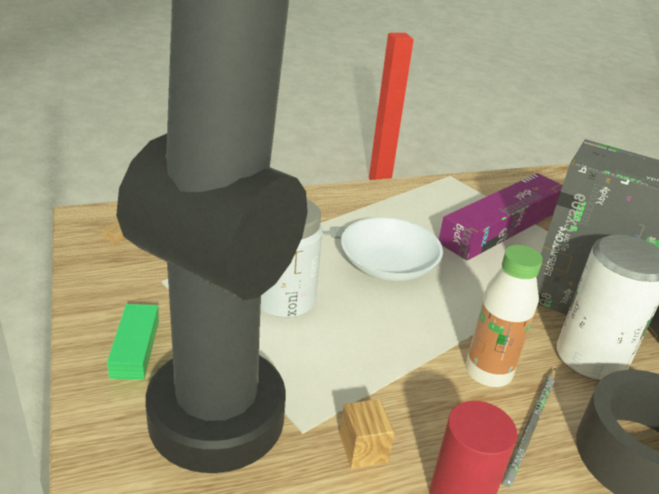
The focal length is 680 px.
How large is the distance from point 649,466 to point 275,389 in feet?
0.917

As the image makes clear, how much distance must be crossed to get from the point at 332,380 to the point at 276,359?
0.055 meters

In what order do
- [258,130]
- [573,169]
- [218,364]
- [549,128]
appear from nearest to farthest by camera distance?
[258,130], [218,364], [573,169], [549,128]

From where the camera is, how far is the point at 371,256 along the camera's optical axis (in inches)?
29.23

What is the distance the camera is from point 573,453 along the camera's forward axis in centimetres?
54.9

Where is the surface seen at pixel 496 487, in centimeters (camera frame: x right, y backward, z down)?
(11.6, -47.1, 16.6)

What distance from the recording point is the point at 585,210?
631 millimetres

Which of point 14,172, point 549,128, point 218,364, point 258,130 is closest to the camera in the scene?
point 258,130

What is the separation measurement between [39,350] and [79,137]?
102.2 cm

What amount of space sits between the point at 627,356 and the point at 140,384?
16.68 inches

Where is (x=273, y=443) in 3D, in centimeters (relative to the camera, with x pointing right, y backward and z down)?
(-4.3, -52.0, 15.0)

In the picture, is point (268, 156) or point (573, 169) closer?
point (268, 156)

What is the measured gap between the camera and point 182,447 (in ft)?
1.591

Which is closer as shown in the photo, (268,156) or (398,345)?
(268,156)

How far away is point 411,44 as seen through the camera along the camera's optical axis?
1.892m

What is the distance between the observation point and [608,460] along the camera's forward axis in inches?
20.24

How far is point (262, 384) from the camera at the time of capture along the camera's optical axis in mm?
532

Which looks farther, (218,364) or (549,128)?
(549,128)

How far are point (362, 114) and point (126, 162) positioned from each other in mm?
926

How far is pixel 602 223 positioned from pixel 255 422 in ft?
1.199

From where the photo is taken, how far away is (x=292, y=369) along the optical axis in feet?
1.958

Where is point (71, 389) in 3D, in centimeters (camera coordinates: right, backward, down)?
(-21.2, -55.9, 11.7)

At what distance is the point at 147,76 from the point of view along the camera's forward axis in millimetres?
2720
